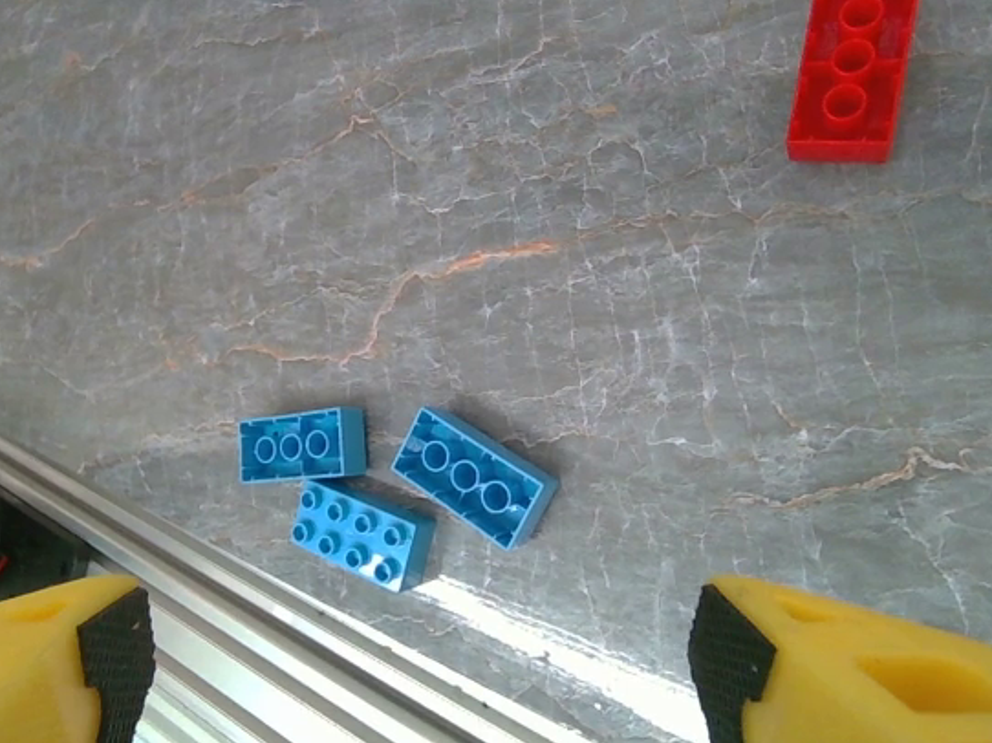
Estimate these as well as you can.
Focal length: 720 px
Pushing a blind up over this picture from the bottom, which disappears first: the red lego at (855, 55) or the light blue lego at (310, 443)?
the light blue lego

Counting sideways only, which of the light blue lego at (310, 443) or the red lego at (855, 55) sits farther from the right side of the frame?
the light blue lego

Putting the light blue lego at (310, 443) into the spot the red lego at (855, 55) currently occupies means moving it which way in the image, right or left?
right

Looking from the bottom of the picture upward, is the red lego at (855, 55) seen later than the light blue lego at (310, 443)?
yes

